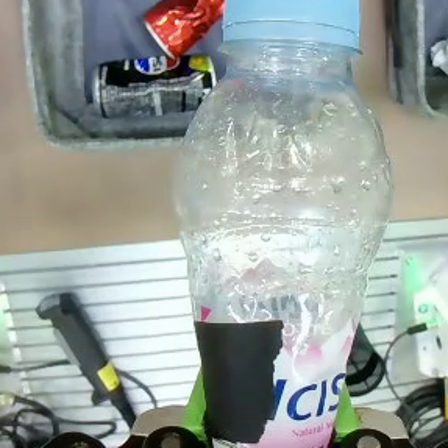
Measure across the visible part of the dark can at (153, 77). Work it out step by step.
Real size ≈ 5.3 cm
Opposite edges: (152, 58), (155, 114)
Size in the image = √((155 - 152)² + (114 - 58)²) = 56 px
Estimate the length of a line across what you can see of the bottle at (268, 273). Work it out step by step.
Real size ≈ 3.6 cm
Opposite edges: (189, 273), (366, 273)
Size in the image = 366 - 189 = 177 px
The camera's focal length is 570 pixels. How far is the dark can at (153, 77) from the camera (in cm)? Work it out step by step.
Distance from the camera = focal length · real size / size in the image = 570 · 5.3 / 56 = 53.9 cm
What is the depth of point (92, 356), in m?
0.77
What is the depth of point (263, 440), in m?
0.11
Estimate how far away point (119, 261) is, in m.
0.77
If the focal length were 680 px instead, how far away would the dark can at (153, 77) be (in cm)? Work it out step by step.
Distance from the camera = focal length · real size / size in the image = 680 · 5.3 / 56 = 64.4 cm
